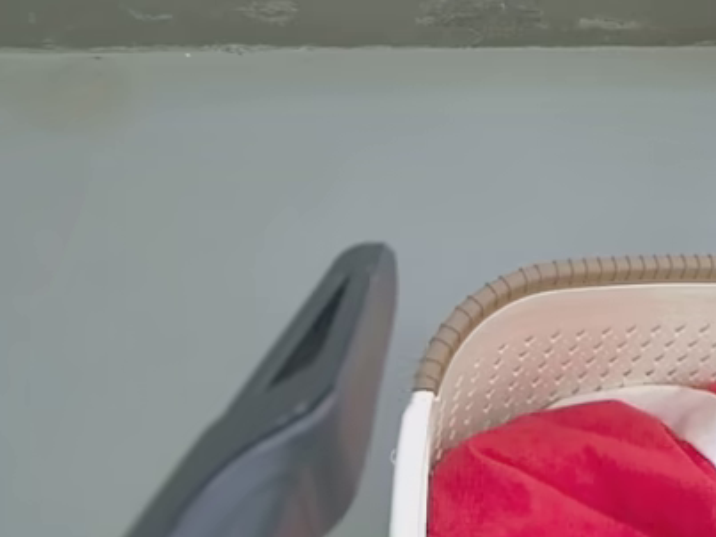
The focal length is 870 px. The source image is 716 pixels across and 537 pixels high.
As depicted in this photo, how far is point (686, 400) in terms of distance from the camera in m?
0.408

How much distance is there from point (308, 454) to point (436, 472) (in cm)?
31.2

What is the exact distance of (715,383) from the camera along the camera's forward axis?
415 mm

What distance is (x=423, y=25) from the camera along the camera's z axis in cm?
55.5

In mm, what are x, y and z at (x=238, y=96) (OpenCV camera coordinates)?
(-70, -104, 544)

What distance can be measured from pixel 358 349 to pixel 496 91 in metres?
0.493

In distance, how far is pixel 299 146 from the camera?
531mm

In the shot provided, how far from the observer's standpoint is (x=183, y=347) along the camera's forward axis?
471 millimetres

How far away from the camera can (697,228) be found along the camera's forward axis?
51.7 cm

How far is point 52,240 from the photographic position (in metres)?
0.495

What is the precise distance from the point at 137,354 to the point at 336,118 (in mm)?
180

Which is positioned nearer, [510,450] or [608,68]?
[510,450]

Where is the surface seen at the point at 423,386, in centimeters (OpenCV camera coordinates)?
(2.4, 4.2, 31.7)

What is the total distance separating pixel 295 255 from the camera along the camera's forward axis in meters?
0.497

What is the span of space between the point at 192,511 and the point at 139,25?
1.655 ft

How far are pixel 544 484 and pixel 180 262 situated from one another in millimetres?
231

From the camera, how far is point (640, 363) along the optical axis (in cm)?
39.9

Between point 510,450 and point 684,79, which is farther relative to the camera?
point 684,79

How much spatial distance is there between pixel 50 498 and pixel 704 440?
0.302 m

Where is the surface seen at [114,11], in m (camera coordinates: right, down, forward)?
(-0.137, -0.148, 0.528)
